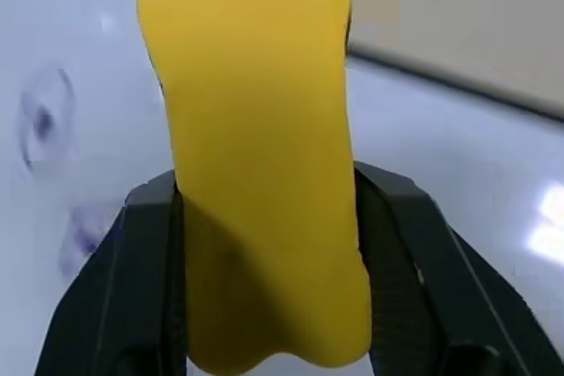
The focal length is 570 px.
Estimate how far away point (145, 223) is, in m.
0.078
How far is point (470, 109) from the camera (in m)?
0.158
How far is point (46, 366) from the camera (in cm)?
6.1
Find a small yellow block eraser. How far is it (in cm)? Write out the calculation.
Pixel: (253, 158)
Edges: (176, 167), (352, 152)
Size in pixels = sqrt((352 - 176)**2 + (167 - 152)**2) = 177 px
Actual size ~ 2.6 cm
Depth = focal length * actual size / size in pixels = 570 * 2.6 / 177 = 8.4 cm
